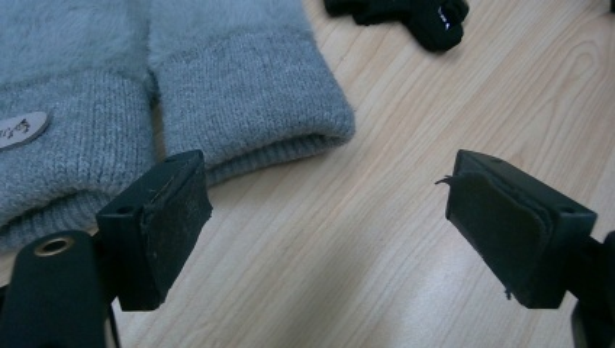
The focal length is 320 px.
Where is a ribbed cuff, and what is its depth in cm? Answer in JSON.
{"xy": [250, 109], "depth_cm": 14.1}
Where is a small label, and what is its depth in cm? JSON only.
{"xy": [21, 129], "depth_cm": 13.1}
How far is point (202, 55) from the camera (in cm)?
16.1
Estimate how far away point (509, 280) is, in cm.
7.7
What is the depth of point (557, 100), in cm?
18.9
